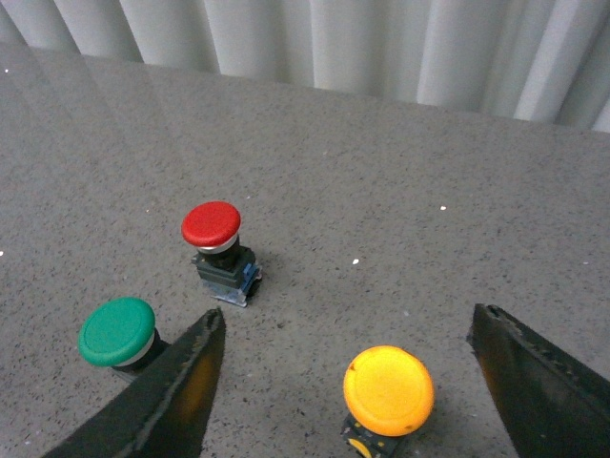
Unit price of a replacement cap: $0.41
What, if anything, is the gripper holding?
The gripper isn't holding anything.
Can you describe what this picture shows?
Red, green and yellow-orange round-capped buttons sit on a speckled grey surface in front of a pale ridged backdrop, with two dark, blurry gripper fingers at the lower edges.
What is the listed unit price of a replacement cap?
The listed unit price is $0.41.
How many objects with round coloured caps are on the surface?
There are three objects with round coloured caps.
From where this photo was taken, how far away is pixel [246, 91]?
534 millimeters
